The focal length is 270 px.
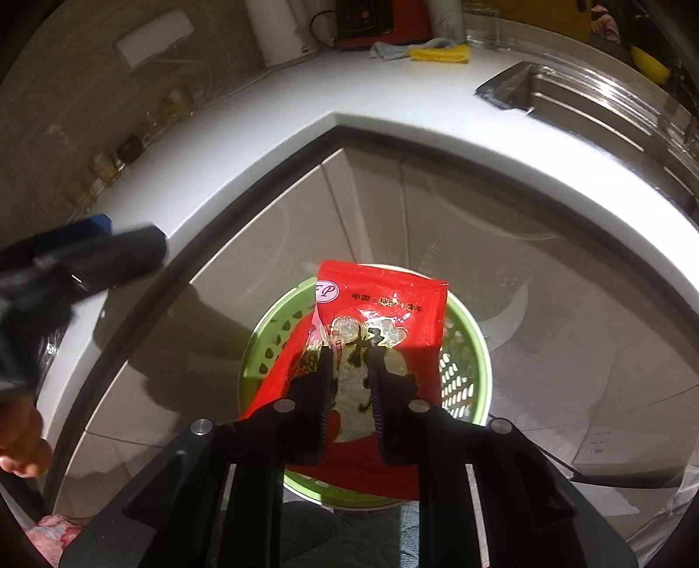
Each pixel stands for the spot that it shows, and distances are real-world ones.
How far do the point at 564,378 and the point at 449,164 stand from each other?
1.124ft

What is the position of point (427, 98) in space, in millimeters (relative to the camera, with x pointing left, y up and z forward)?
(-81, 198, 223)

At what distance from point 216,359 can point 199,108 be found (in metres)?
0.639

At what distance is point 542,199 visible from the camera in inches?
6.28

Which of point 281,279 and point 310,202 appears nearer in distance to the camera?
point 310,202

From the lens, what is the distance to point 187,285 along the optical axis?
23.1 centimetres

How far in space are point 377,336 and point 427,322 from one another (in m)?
0.028

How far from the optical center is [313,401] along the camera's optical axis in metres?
0.083

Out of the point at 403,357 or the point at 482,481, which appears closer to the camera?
the point at 482,481

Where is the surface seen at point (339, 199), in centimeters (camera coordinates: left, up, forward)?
(1.3, 11.5, 34.0)

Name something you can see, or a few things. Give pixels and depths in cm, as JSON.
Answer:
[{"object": "green basket", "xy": [468, 350], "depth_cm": 26.2}, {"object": "table", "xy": [393, 88], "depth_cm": 25.3}, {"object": "red bag", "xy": [385, 306], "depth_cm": 14.0}]

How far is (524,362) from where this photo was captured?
34.3cm

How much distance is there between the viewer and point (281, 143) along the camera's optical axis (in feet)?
0.732

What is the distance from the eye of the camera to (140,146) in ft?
1.475

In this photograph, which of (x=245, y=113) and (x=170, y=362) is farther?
(x=245, y=113)

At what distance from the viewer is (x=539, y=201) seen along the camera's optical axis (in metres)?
0.165

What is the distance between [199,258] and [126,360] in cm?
13.7

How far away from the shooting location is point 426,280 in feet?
0.486
